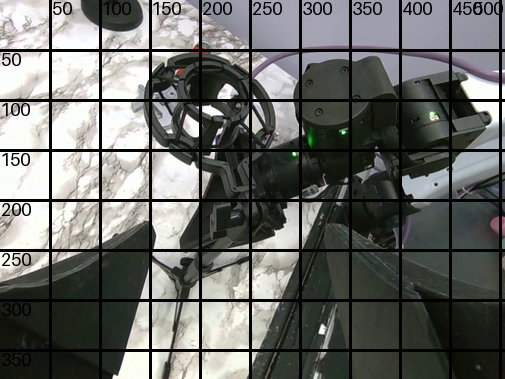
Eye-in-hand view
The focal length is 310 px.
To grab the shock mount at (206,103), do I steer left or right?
left
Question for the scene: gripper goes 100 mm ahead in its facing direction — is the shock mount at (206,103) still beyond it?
yep
